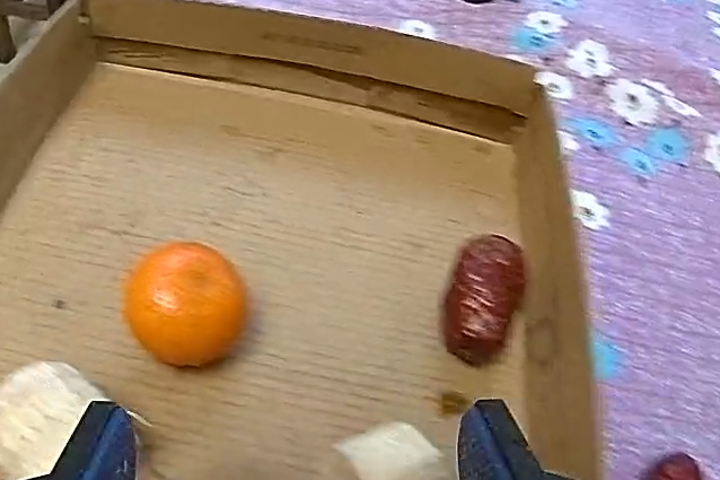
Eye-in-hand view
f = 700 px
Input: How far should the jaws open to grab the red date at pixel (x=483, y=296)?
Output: about 24 millimeters
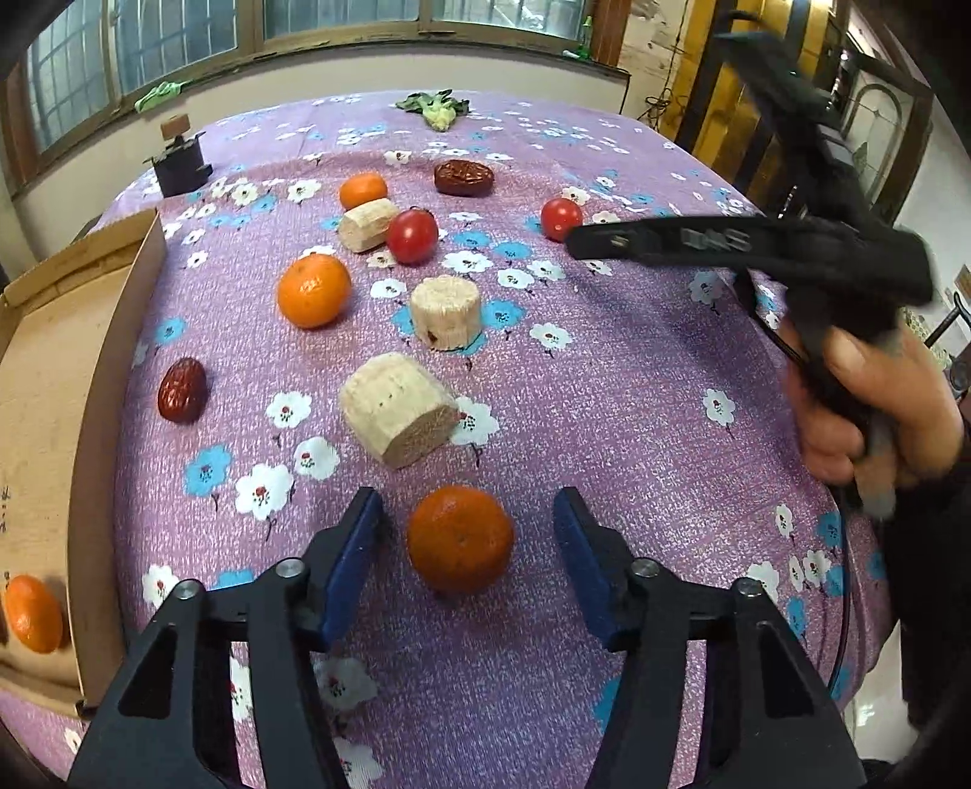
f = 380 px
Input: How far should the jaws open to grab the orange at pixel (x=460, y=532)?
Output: about 30 millimeters
